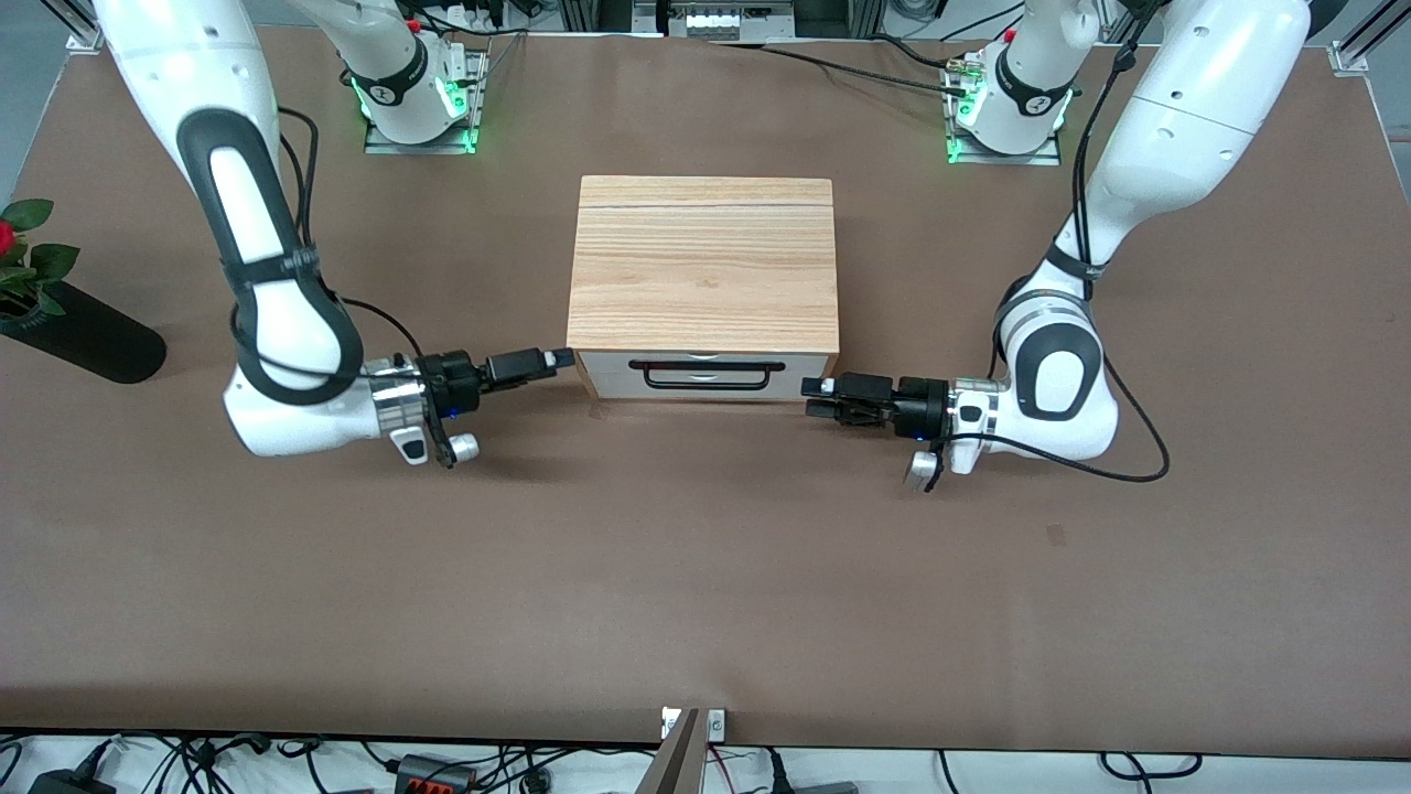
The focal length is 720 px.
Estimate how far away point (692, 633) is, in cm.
100.3
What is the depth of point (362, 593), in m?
1.020
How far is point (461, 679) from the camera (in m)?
0.986
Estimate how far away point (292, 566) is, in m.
1.033
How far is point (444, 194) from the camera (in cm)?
123.9
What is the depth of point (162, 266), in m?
1.195
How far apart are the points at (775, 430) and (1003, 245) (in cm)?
50.5
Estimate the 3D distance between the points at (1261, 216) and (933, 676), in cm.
96.1
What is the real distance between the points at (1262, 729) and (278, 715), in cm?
132.2
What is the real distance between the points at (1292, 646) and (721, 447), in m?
0.839
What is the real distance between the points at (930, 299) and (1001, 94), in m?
0.360
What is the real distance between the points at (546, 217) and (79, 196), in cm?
80.5
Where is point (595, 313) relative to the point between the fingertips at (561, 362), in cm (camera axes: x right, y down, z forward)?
3.9, -6.4, 2.3
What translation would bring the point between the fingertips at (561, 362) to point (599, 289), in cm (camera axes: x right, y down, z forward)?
4.2, -9.7, 3.4
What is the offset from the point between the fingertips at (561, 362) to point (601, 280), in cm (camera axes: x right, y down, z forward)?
4.4, -10.9, 3.8
